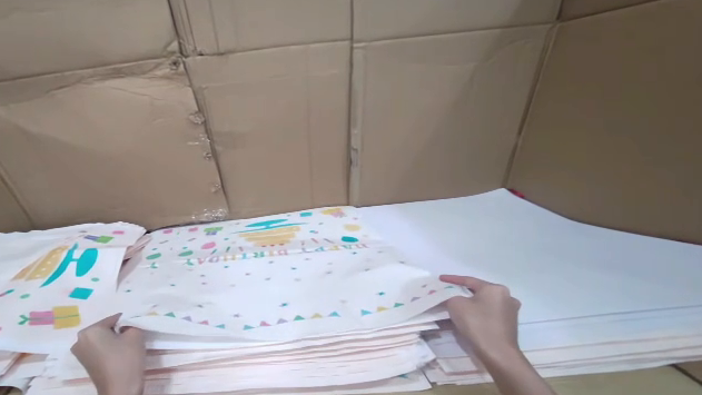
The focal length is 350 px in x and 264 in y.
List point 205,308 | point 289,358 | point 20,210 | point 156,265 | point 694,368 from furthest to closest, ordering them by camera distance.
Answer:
point 20,210 → point 156,265 → point 694,368 → point 205,308 → point 289,358

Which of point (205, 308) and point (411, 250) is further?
point (411, 250)

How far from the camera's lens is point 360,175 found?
809mm

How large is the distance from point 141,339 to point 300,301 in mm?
191

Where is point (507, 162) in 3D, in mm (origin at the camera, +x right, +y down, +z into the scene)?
(309, -89, 871)

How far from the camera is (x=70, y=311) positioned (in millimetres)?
345

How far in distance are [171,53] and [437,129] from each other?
542mm

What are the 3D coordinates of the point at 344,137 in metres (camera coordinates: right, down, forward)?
(-0.021, -0.159, 0.757)

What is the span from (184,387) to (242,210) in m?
0.53

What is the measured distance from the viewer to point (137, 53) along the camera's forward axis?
570mm

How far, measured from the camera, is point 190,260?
1.797ft

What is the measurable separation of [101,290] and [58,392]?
0.587 ft

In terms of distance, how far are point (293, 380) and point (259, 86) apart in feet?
2.05

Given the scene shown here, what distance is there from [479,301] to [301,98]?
0.55 meters

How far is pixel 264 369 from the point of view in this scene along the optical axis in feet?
1.04

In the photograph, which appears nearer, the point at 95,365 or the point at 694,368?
the point at 95,365

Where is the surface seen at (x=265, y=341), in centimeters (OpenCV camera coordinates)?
(-8.5, 19.8, 33.1)

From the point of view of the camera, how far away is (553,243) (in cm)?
62.0

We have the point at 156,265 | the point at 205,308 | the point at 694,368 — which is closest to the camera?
the point at 205,308

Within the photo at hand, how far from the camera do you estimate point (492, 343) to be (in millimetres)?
325

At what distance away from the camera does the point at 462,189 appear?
34.25 inches

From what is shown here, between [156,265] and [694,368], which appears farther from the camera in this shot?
[156,265]

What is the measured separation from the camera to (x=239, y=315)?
0.37m
